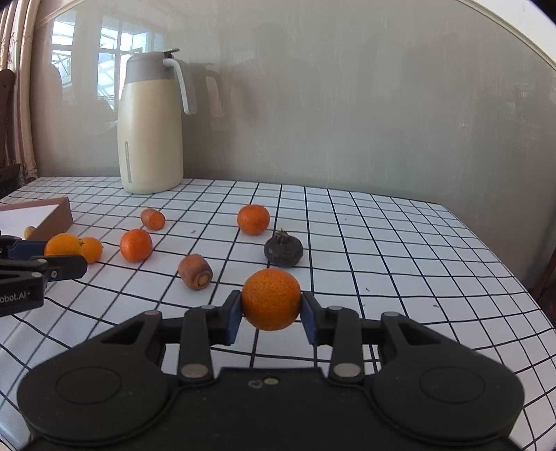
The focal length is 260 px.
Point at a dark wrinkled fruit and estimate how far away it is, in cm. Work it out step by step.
Pixel: (282, 249)
Edge pixels: (267, 241), (300, 259)
Apparent span = √((300 - 267)² + (259 - 241)²) = 38 px
Actual span ≈ 4.2 cm
Depth = focal length × actual span / apparent span = 260 × 4.2 / 38 = 28.7 cm
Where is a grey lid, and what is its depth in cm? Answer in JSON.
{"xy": [143, 66], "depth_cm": 35.1}
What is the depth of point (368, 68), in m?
0.435
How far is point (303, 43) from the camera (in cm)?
42.6
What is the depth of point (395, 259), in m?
0.318
